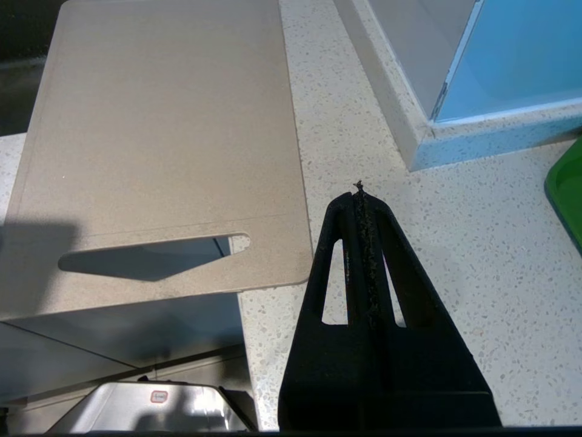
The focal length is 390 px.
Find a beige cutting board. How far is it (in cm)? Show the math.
Location: (161, 161)
Edge pixels: (20, 162), (294, 128)
Size in the image = sqrt((294 - 20)**2 + (162 - 128)**2) = 276 px
Real size ~ 25.9 cm
Distance = focal length * real size / size in the image = 390 * 25.9 / 276 = 36.6 cm
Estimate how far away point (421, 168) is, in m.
0.366
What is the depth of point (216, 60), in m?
0.427
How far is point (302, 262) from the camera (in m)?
0.319
